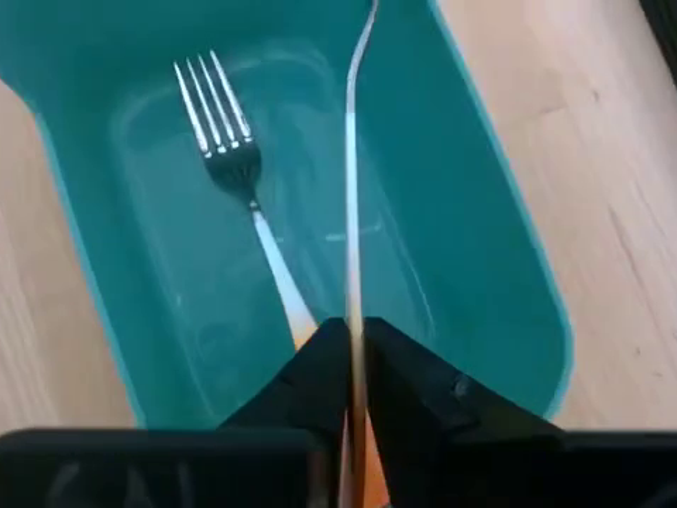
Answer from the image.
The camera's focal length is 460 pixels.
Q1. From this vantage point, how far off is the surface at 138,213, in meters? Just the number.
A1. 0.207

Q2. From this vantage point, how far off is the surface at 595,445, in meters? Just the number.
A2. 0.037

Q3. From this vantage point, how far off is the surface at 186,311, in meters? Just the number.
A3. 0.206

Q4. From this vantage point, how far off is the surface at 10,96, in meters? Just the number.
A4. 0.212

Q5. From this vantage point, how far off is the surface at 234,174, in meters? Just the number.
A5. 0.214

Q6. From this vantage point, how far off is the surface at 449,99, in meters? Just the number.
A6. 0.164

